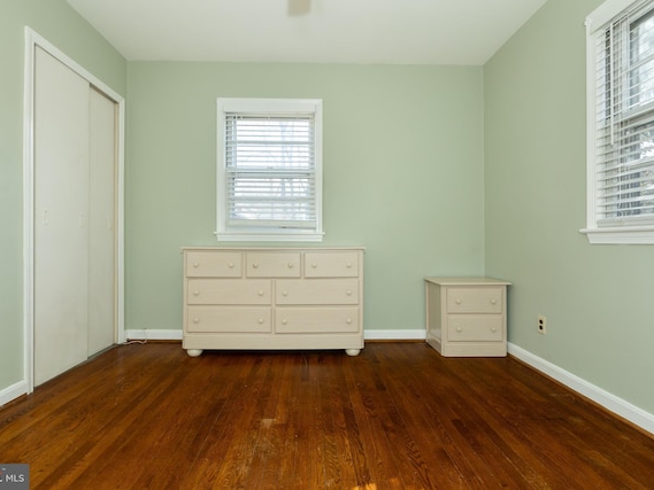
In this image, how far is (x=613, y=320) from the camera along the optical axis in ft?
6.32

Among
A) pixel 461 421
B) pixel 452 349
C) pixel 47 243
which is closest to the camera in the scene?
pixel 461 421

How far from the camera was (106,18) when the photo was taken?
2.53 m

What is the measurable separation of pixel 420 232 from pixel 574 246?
1250 millimetres

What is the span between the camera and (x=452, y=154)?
3.24m

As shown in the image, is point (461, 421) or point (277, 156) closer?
point (461, 421)

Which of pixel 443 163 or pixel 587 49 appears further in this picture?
pixel 443 163

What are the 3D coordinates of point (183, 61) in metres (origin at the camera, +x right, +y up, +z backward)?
(-1.32, 1.69, -3.10)

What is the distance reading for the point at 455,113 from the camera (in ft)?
10.6

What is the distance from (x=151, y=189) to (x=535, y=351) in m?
3.43

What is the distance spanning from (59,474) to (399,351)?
2.31 m

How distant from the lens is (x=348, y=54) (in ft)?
9.95

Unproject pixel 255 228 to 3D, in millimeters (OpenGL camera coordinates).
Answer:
(-662, 150, -3146)

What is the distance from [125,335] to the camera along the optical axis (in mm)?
3081

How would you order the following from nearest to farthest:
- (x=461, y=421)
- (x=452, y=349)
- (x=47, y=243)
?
(x=461, y=421) → (x=47, y=243) → (x=452, y=349)

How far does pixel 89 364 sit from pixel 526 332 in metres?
3.33

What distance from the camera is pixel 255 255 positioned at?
8.94 feet

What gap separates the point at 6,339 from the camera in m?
1.88

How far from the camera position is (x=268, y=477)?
1.32 metres

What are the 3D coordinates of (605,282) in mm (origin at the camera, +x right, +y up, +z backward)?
(1556, -212, -1968)

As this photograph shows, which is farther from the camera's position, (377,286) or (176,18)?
(377,286)

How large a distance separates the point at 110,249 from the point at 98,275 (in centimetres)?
27

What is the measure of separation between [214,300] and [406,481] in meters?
1.89
